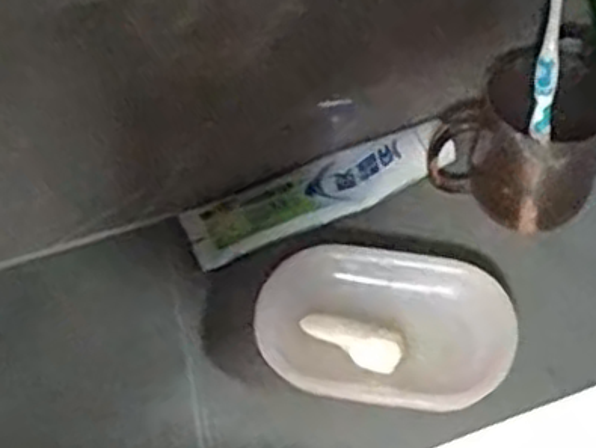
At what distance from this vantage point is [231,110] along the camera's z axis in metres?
0.669

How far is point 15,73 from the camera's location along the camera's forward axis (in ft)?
1.935

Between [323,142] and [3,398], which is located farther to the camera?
[323,142]

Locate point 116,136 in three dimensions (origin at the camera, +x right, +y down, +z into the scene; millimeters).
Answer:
(-117, -56, 649)

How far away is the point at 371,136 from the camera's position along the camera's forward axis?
0.709 meters

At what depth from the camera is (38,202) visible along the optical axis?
0.656 m

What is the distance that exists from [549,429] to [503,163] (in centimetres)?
17.5

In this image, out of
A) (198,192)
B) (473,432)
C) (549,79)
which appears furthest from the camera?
(198,192)

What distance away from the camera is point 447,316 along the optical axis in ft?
1.942

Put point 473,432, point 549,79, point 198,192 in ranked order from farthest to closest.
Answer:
point 198,192 → point 549,79 → point 473,432

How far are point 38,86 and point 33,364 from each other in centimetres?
17.2

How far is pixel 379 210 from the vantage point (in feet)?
2.239

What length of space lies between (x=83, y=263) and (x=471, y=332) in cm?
27.4

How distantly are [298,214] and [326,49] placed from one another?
11.3cm

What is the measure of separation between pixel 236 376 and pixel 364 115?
0.214 metres

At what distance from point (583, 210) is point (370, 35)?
0.625 ft

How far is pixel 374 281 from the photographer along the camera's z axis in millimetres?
607

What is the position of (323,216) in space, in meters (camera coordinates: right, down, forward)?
(0.019, -0.005, 0.680)

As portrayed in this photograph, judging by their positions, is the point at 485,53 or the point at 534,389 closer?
the point at 534,389

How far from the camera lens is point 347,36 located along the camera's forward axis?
65.5cm

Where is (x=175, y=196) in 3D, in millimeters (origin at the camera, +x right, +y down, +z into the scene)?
(-85, -18, 693)

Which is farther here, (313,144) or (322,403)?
(313,144)

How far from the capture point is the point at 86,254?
0.686 metres
